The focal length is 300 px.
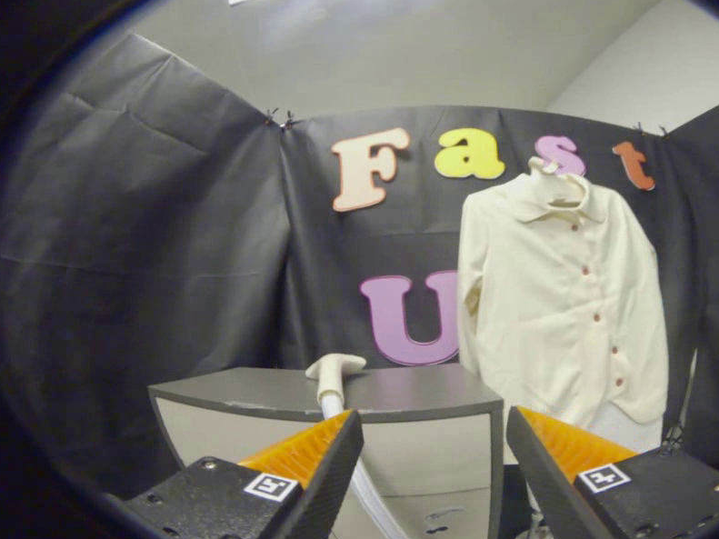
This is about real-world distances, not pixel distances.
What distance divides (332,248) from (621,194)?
1.095 m

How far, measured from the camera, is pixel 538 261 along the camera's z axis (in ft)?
1.468

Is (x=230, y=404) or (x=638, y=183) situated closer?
(x=230, y=404)

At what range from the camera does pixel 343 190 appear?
37.11 inches

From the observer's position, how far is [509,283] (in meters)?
0.454

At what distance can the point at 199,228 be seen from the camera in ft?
2.361

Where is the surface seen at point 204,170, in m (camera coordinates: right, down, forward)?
(-0.475, -0.327, 0.744)

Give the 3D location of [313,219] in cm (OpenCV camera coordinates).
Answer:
(-15.2, -18.0, 93.0)

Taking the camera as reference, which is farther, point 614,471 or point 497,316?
point 497,316

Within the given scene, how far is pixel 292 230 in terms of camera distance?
906 millimetres

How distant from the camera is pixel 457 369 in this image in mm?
497

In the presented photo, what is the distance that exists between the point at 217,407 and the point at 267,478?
0.969 ft

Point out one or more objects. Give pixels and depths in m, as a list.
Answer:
- cabinet (412,394): 0.338 m

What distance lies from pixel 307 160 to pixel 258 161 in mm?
178

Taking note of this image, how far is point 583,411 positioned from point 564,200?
462mm

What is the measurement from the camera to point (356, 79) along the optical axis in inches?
63.15

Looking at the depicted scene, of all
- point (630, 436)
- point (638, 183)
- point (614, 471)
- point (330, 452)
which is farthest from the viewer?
point (638, 183)

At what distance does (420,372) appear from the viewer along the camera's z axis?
0.501 metres
